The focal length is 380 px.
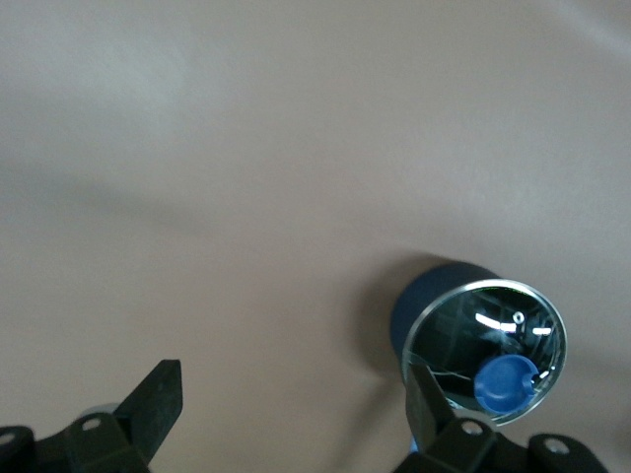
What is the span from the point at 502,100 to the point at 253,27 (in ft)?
0.917

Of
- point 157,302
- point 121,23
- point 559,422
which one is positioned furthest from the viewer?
point 559,422

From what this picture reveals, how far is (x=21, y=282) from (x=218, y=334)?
235 mm

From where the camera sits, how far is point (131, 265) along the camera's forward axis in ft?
1.448

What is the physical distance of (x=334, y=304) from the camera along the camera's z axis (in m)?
0.463

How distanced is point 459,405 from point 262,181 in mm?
331

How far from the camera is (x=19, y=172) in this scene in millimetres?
414

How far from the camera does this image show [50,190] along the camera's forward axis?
1.374ft

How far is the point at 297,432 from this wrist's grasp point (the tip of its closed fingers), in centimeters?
38.5

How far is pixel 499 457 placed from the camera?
100mm

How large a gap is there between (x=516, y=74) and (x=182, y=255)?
0.424m

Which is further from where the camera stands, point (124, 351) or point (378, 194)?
point (124, 351)

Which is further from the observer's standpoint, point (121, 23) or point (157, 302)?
point (157, 302)

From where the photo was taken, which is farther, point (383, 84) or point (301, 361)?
point (301, 361)

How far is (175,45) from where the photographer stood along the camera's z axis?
0.393 m

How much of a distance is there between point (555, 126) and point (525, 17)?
0.121 meters

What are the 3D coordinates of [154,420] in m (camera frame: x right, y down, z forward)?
(-0.055, 0.060, 0.126)

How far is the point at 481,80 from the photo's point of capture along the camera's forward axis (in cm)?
41.4

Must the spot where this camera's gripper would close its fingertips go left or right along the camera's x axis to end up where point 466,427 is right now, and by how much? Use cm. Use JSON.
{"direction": "right", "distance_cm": 5.1}

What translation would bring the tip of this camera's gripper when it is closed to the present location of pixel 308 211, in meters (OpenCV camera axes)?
(-0.002, -0.096, 0.273)

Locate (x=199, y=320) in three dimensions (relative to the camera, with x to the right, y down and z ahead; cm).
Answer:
(-14.4, 9.7, 46.0)

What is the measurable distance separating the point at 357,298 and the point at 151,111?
312mm

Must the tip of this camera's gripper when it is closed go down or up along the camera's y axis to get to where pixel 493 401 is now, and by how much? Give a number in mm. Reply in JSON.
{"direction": "down", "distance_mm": 86}

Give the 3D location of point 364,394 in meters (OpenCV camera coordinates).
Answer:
(0.059, 0.199, 0.492)

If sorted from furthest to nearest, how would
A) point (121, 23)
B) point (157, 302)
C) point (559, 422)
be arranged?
point (559, 422) → point (157, 302) → point (121, 23)

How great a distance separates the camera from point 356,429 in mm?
503

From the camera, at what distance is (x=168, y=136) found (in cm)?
41.3
